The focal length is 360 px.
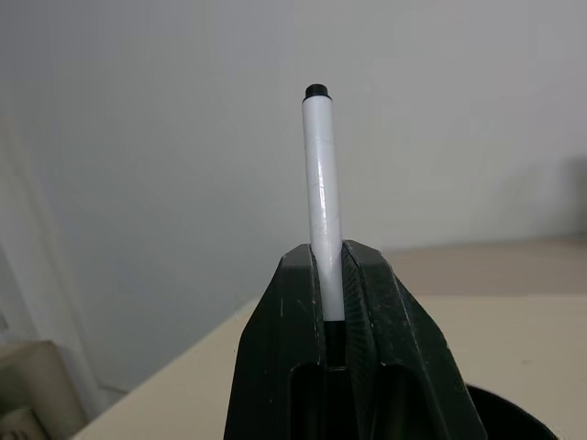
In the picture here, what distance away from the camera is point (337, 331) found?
0.083 metres

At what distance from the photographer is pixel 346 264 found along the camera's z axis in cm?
8.6

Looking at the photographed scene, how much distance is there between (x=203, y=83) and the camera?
78.4 centimetres

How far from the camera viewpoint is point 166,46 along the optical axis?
0.802 m

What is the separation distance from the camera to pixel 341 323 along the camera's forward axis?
8.4 centimetres

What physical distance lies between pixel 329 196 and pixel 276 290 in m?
0.033

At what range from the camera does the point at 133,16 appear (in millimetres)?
818

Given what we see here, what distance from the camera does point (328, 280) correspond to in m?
0.087

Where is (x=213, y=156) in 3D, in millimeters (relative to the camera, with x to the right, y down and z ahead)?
(-182, -149, 818)

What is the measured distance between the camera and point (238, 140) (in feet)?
2.555

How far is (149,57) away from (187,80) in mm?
121

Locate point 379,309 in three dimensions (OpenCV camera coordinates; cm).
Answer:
(1.5, 1.6, 6.5)

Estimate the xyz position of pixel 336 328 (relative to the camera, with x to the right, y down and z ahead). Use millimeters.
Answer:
(10, 24, 83)

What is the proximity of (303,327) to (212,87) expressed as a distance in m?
0.796

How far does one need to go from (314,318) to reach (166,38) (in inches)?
35.16

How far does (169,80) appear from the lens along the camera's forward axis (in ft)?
2.689
